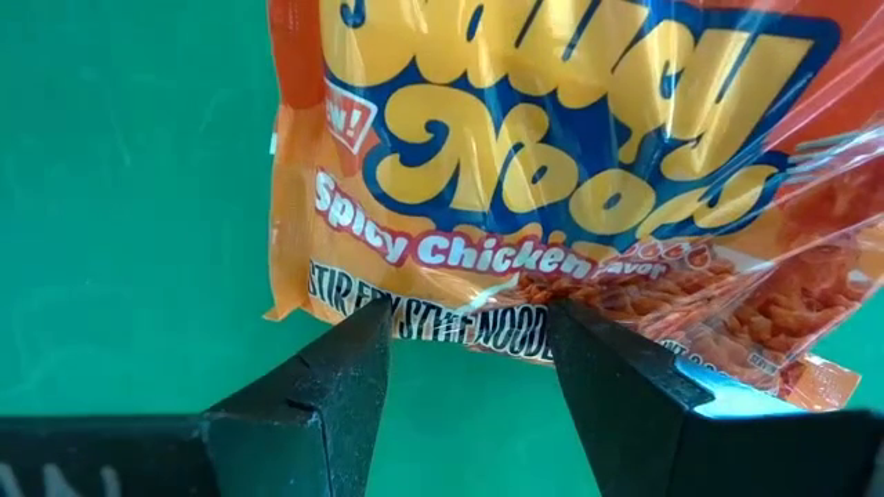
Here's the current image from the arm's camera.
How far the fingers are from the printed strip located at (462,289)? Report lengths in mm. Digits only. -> 20
